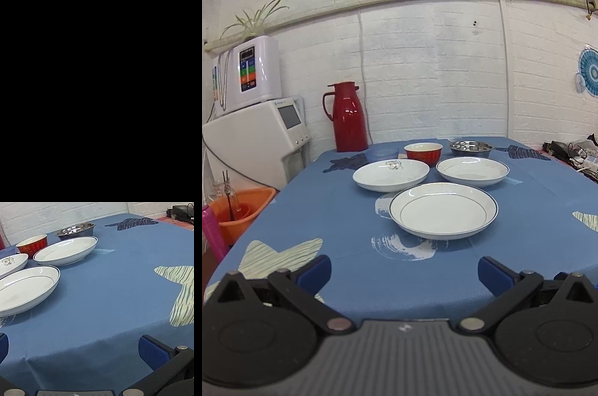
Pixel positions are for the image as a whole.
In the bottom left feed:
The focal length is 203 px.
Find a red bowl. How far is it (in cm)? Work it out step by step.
Location: (32, 245)
Edges: (21, 252), (47, 239)
Size in the image = sqrt((47 - 21)**2 + (252 - 239)**2) = 29 px
Physical size ~ 9.3 cm
Depth = focal length * physical size / size in the image = 203 * 9.3 / 29 = 65.1 cm
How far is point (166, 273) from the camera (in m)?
0.330
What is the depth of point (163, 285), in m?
0.298
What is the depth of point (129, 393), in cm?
5.7
